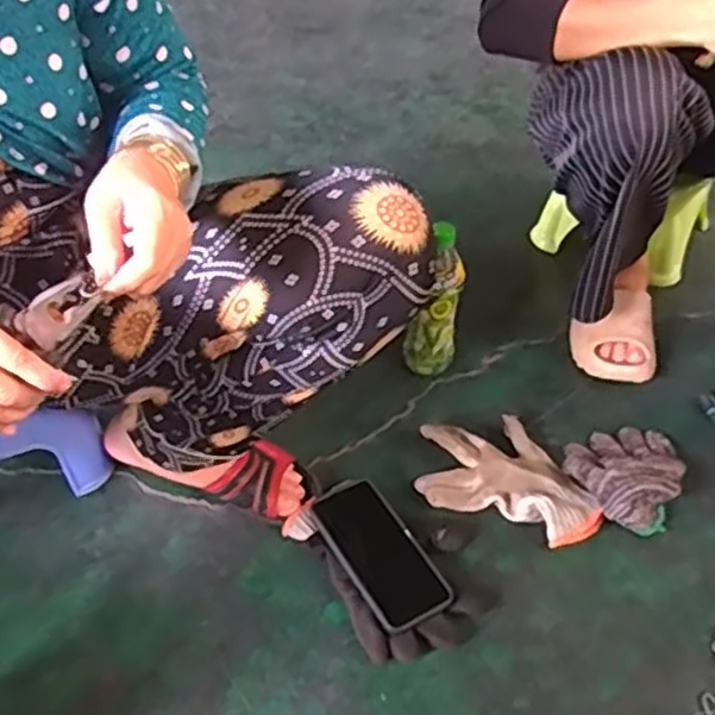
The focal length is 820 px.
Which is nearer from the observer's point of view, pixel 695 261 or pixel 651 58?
pixel 651 58

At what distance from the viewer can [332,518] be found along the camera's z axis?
1143 millimetres

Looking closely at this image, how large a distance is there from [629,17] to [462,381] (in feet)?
1.550

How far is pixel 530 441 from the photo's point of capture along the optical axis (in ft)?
3.314

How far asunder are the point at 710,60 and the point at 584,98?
0.444 ft

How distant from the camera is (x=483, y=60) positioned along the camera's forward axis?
5.744 ft

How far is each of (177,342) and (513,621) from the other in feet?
1.463

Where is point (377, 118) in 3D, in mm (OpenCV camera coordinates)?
(40, -469, 1621)

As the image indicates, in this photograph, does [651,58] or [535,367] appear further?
[535,367]

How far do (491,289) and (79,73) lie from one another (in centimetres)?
75.7

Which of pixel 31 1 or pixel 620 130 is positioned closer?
pixel 31 1

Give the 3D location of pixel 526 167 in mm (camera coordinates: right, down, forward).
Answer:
(312, -351, 1524)

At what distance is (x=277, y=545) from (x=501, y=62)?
121.4 cm

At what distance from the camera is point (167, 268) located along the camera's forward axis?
555 millimetres

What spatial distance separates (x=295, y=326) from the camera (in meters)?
0.694

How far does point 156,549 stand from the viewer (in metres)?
0.893

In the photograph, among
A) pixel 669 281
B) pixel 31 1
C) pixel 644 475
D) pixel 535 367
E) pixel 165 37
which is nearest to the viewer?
pixel 31 1

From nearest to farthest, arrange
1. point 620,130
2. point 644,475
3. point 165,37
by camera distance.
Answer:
point 165,37 → point 620,130 → point 644,475

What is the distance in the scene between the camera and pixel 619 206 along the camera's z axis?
0.869 metres

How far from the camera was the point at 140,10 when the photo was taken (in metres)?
0.706

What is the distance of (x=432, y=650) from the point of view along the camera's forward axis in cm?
82.4

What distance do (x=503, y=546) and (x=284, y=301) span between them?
0.410 metres

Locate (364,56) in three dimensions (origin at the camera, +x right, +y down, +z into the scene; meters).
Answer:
(0.015, -0.640, 1.757)
